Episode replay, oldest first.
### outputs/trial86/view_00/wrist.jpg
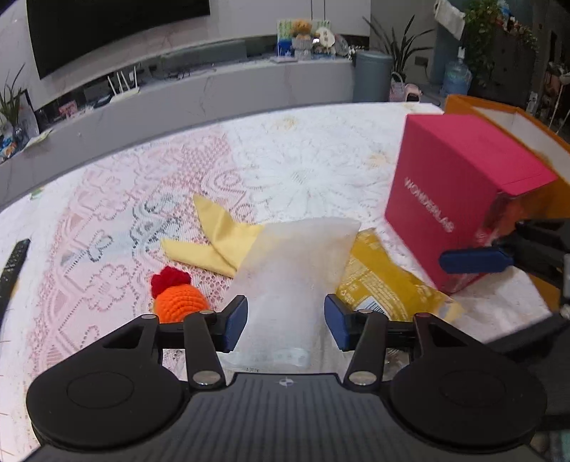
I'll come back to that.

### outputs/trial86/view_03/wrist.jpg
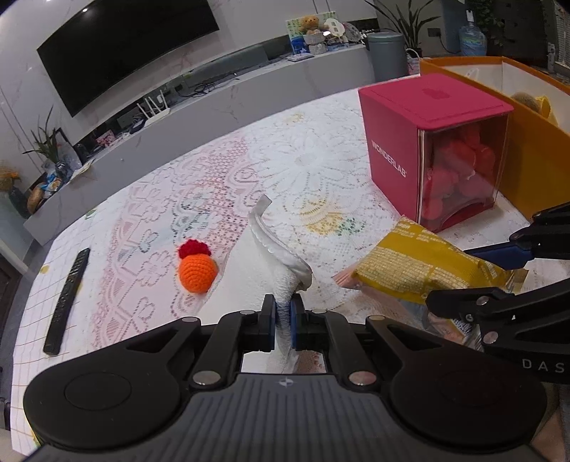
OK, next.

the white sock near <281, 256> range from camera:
0.15 m
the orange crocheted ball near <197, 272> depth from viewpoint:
0.24 m
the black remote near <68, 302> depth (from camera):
0.32 m
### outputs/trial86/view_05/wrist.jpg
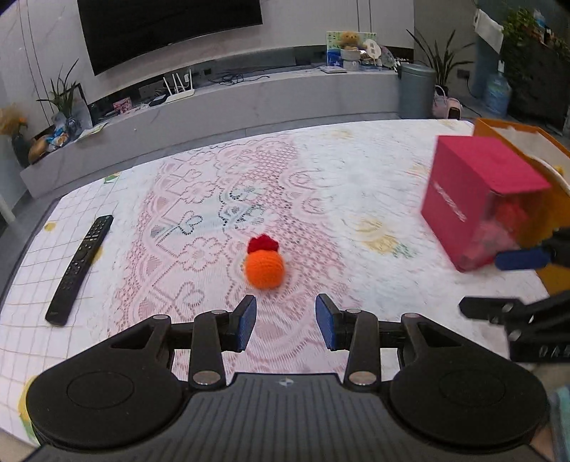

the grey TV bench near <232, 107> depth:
1.48 m
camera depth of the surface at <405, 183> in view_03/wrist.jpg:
0.22 m
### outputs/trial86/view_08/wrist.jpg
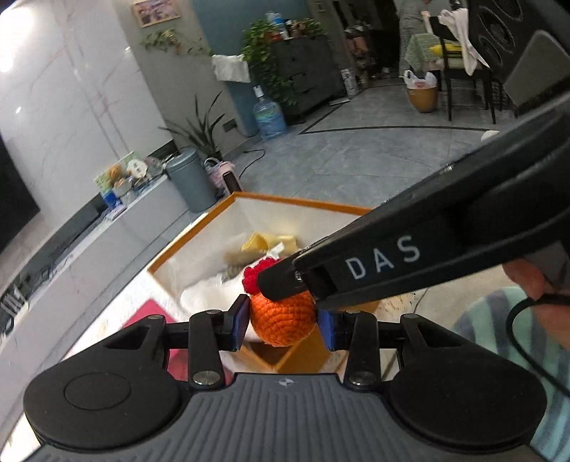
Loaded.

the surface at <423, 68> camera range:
1.74 m
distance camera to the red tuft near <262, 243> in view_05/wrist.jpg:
0.27 m
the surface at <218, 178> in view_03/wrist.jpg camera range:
0.41 m
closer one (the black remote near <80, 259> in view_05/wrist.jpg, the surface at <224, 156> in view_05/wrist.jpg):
The black remote near <80, 259> in view_05/wrist.jpg
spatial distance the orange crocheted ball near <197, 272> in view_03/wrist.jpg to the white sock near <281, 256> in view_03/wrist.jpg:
0.13 m
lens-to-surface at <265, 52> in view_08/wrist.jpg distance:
2.09 m
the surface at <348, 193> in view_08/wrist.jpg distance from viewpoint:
1.29 m
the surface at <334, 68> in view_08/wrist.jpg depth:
2.72 m
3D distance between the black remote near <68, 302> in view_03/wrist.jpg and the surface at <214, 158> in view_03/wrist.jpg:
0.37 m
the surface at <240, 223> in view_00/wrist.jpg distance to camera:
0.26 m
